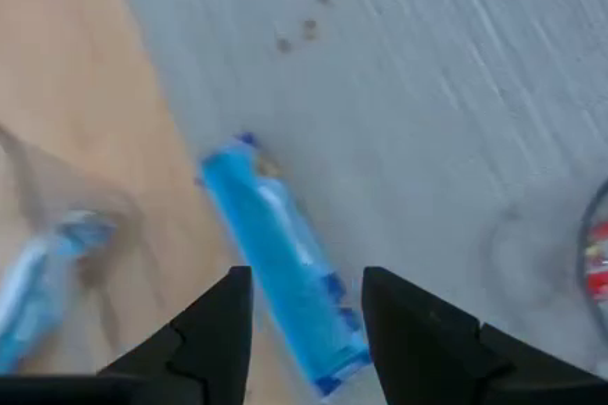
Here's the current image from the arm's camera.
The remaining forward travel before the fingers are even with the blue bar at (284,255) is 4.0in.
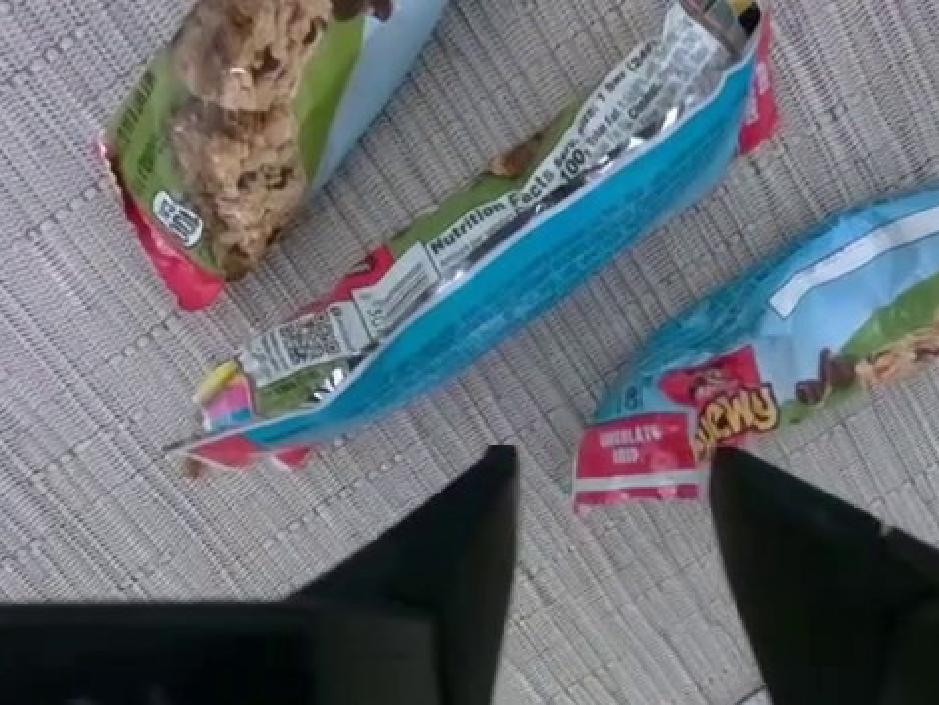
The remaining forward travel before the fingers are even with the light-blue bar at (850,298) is 1.7in.
